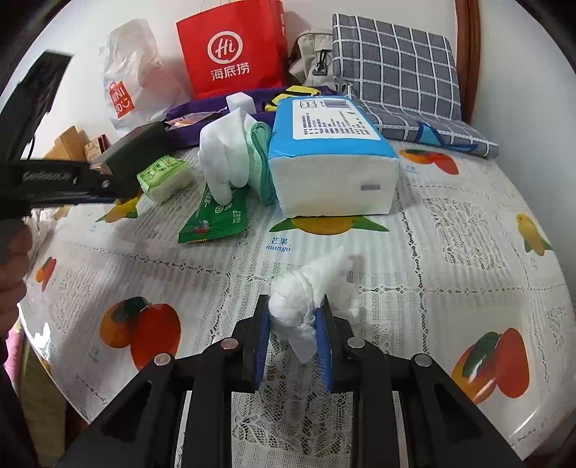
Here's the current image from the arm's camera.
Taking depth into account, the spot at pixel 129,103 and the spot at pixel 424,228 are 63.0 cm apart.
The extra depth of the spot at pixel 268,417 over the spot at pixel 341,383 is 2.6 cm.
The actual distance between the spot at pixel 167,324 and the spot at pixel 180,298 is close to 2.1 cm.
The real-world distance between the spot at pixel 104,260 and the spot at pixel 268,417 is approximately 20.5 cm.
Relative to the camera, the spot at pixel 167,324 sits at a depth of 12.2 cm.
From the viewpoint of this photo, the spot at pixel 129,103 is 34.2 cm away.
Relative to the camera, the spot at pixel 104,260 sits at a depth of 16.2 cm.
